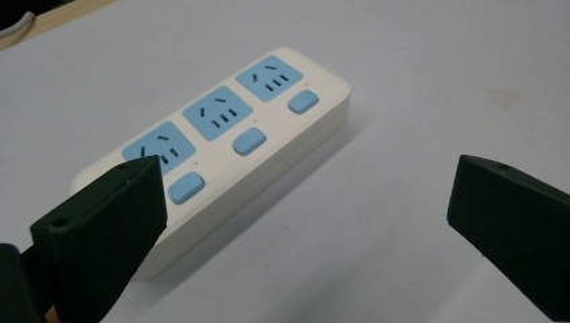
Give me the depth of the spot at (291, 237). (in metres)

The camera is 0.162 metres from the spot at (291, 237).

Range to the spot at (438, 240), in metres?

Estimated at 0.154 metres.

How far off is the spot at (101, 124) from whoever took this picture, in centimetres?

It's 22.5 centimetres away.

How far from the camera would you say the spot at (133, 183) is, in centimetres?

The spot at (133, 183) sits about 7.5 centimetres away.

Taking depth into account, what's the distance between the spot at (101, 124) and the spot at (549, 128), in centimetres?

Around 31.4 centimetres, point to point.

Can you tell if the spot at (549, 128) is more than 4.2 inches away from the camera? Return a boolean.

true

